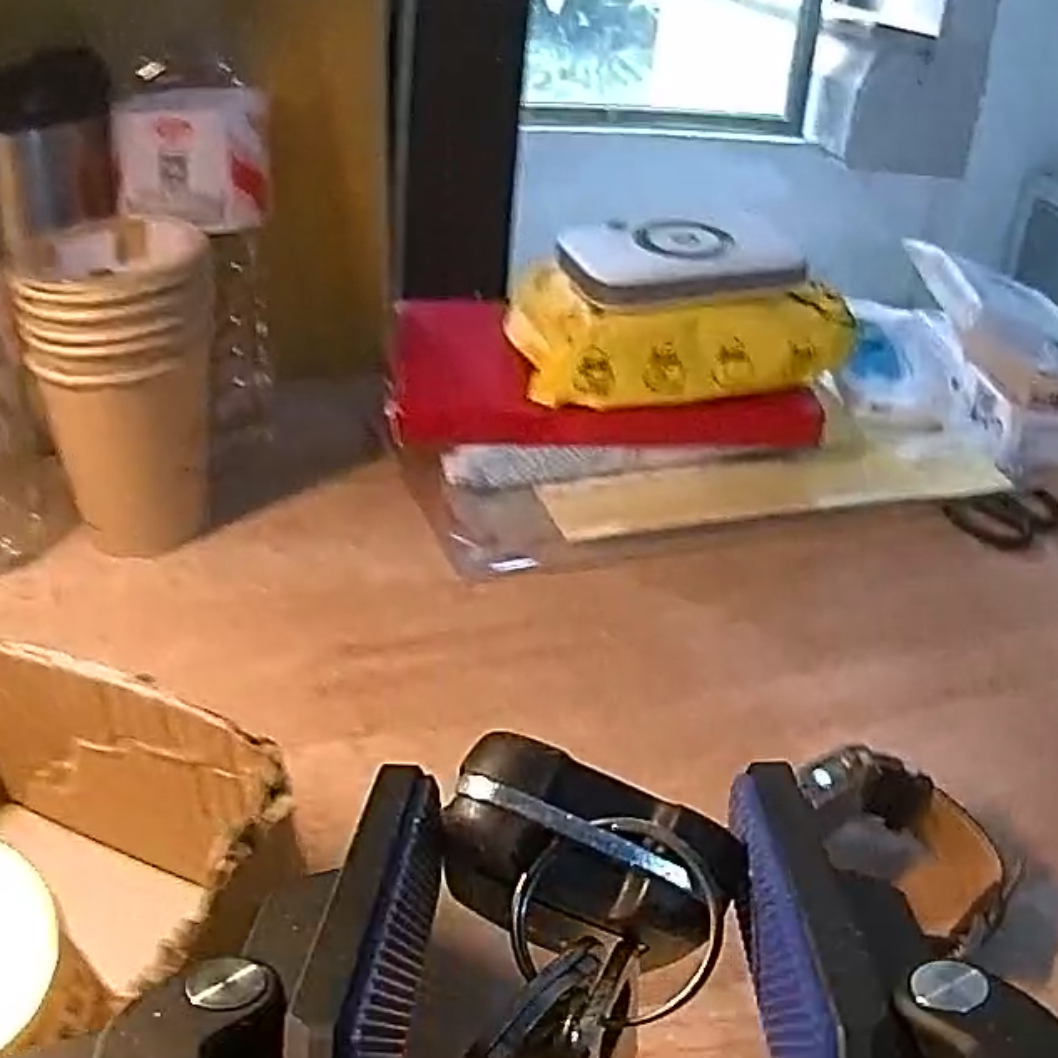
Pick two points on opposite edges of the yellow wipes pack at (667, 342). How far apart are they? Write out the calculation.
Real size ≈ 14.4 cm
Opposite edges: (507, 329), (845, 357)
Apparent size = √((845 − 507)² + (357 − 329)²) = 339 px
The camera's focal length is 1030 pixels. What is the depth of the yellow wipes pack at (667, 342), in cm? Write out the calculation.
Distance = focal length × real size / apparent size = 1030 × 14.4 / 339 = 43.8 cm
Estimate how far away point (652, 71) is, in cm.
236.9
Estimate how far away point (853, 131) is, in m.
2.064
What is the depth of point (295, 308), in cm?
45.4
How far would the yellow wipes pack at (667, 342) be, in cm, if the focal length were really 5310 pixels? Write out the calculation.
Distance = focal length × real size / apparent size = 5310 × 14.4 / 339 = 225.6 cm
